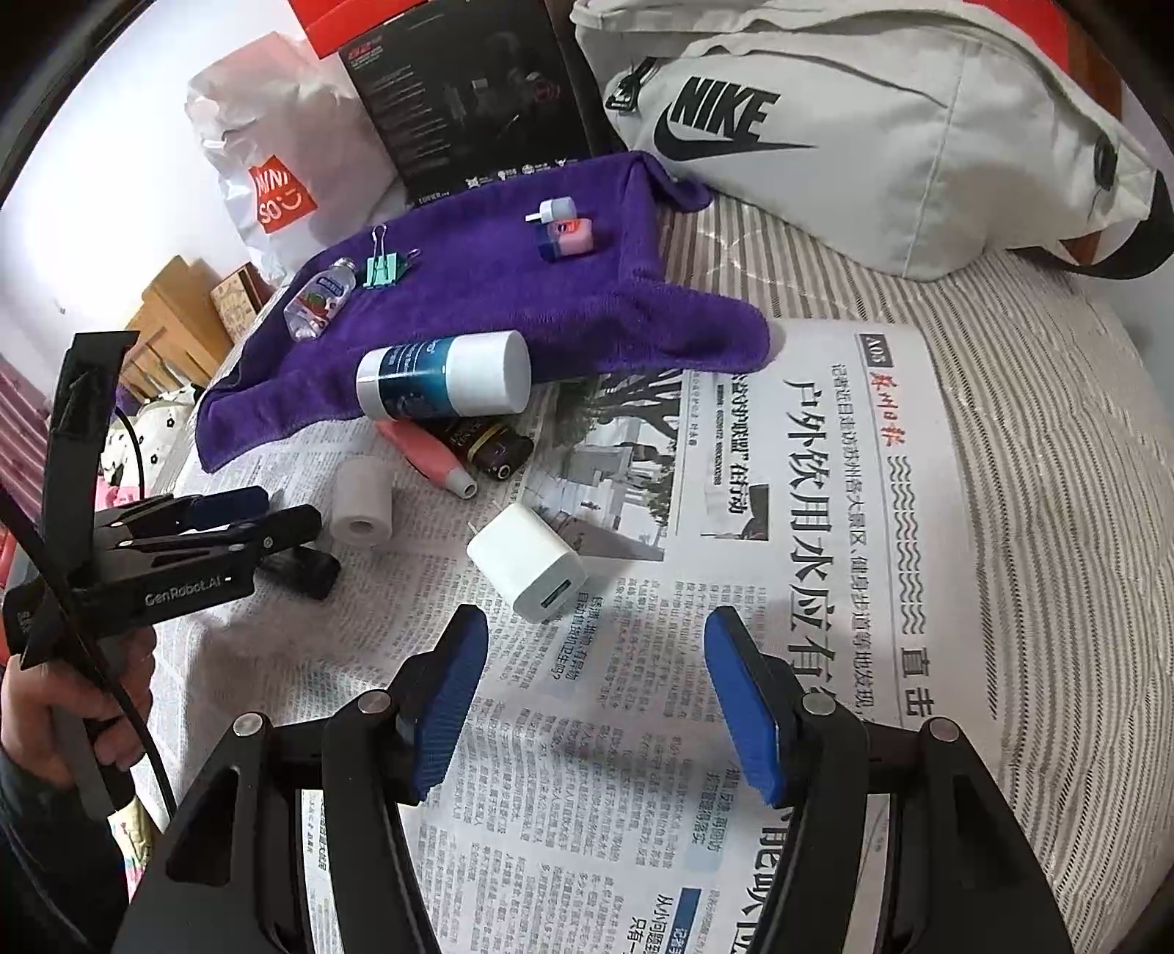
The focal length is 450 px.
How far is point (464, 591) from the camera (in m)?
0.165
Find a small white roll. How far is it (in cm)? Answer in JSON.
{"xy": [362, 503], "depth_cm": 17.0}
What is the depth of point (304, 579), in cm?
17.2
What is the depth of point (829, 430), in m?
0.157
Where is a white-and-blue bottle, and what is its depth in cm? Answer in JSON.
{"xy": [444, 375], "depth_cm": 17.0}
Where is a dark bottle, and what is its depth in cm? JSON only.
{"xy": [488, 445], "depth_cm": 18.5}
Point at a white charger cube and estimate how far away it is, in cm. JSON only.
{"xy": [528, 562], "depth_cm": 13.7}
